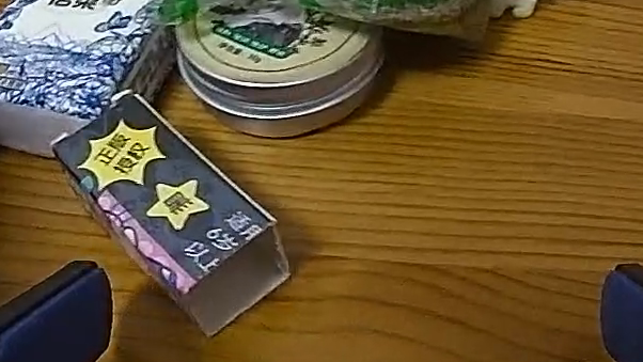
Operator: If a spotlight crossed the photo starting at the left edge, would it light the dark starred box seen at (187, 224) after or before lighting the centre?
Robot: before
Operator: Which way does the dark starred box seen at (187, 224) travel if it's shoved inward, toward the photo's middle, right or left?
Robot: right
